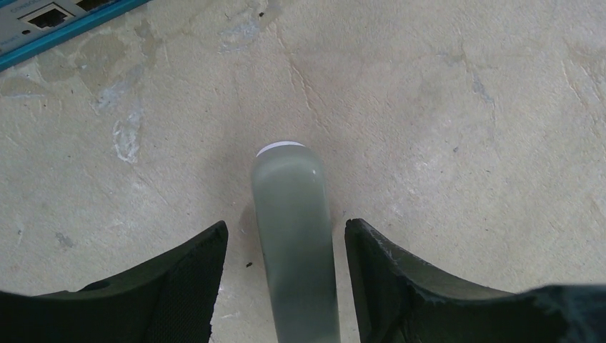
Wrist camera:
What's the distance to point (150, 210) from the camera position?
Approx. 0.158 meters.
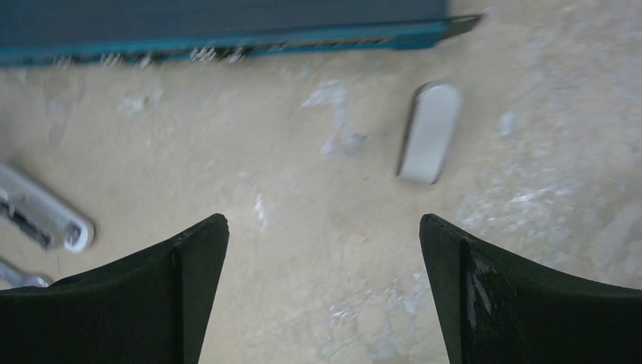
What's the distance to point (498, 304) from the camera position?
Approx. 0.083 meters.
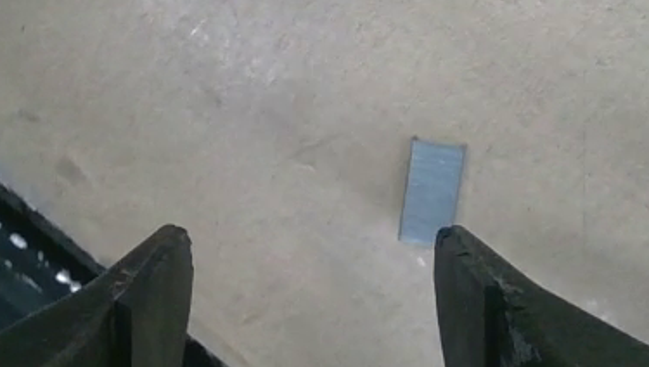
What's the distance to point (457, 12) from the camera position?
Approx. 0.173 meters.
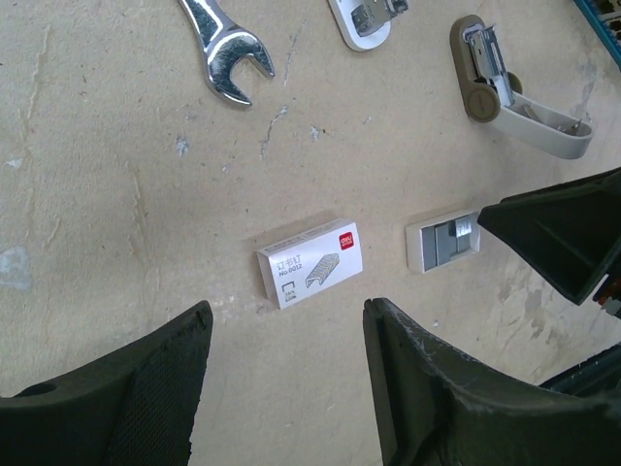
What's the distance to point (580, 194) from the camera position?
Approx. 0.215 meters.
